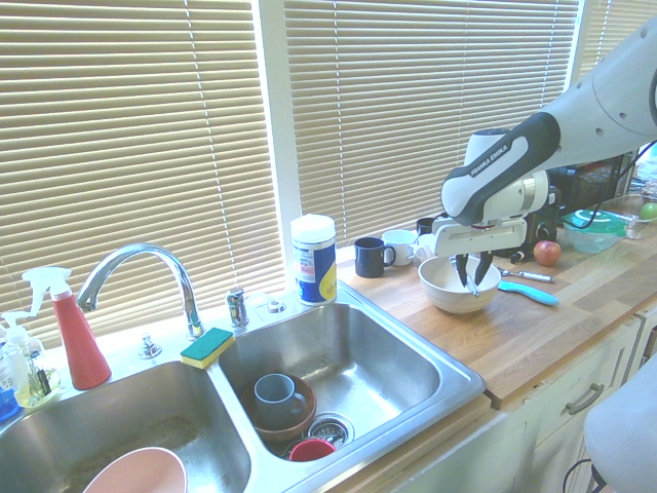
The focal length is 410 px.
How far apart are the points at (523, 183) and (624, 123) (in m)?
0.22
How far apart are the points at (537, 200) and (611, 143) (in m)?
0.21
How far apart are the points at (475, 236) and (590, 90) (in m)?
0.41
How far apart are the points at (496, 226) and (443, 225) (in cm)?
10.9
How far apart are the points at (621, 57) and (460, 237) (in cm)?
45.2
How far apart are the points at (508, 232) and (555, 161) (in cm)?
34.6
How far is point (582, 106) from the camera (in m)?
0.47
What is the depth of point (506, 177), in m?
0.56
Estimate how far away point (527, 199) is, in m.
0.66
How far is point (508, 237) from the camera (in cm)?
84.1
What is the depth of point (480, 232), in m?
0.83
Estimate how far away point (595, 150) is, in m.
0.48
